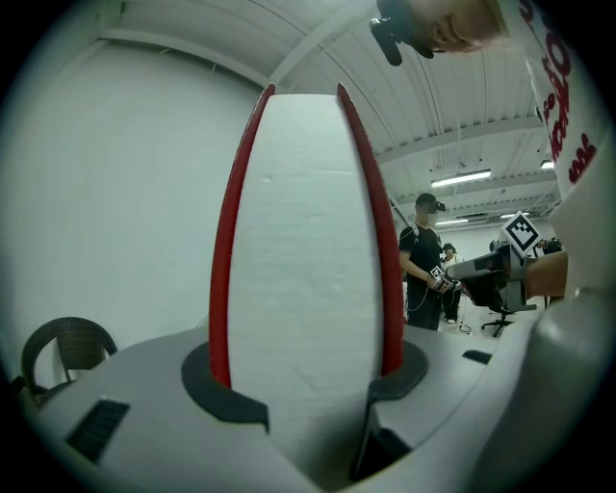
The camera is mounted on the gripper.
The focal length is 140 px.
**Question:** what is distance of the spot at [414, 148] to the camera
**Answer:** About 73.0 inches.

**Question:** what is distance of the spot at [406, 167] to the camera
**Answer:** About 100.5 inches.

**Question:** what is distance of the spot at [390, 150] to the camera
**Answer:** About 84.7 inches.

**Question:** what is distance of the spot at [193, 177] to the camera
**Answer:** About 29.0 inches.

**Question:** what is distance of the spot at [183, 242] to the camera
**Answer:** About 27.1 inches.

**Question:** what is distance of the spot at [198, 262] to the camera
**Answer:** About 29.2 inches.

